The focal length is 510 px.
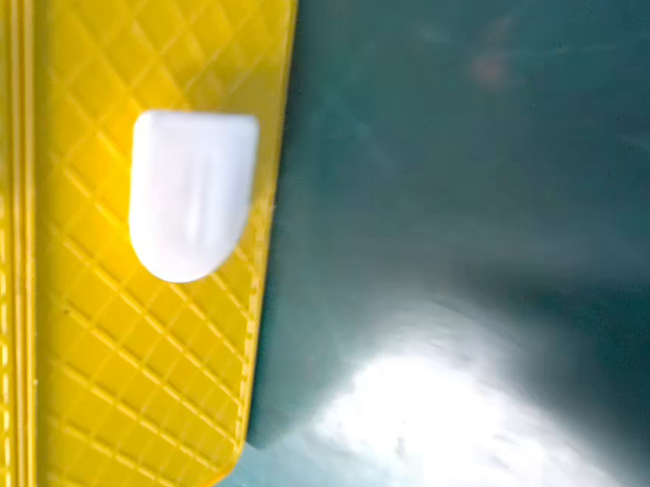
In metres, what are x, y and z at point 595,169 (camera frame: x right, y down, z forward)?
(0.052, -0.014, 0.111)

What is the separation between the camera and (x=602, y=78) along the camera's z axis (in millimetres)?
108

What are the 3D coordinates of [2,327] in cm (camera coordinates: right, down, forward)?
(-6.4, 1.5, 9.2)

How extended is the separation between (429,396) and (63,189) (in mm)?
100

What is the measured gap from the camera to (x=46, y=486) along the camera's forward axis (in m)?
0.110

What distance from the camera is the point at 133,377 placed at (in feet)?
0.399

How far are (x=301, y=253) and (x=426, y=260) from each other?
0.039m

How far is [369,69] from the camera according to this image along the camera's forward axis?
5.34 inches

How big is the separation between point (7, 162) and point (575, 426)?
0.125 metres

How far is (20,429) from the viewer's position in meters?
0.099

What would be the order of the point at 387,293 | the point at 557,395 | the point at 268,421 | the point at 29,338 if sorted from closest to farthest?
the point at 29,338 → the point at 557,395 → the point at 387,293 → the point at 268,421

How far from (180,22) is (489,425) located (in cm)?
11.2

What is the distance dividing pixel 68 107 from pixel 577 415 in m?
0.121

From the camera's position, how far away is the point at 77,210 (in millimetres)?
100

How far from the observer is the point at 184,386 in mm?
137

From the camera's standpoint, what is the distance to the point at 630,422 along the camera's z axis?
0.367 feet

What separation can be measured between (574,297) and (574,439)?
0.029 meters

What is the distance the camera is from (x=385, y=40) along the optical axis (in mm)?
132

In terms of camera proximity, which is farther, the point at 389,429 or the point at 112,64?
the point at 389,429

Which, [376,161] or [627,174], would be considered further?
[376,161]

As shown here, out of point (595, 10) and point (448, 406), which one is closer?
point (595, 10)

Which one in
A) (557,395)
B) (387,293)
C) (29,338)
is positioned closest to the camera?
(29,338)

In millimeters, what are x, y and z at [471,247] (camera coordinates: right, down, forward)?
(33, 1, 126)
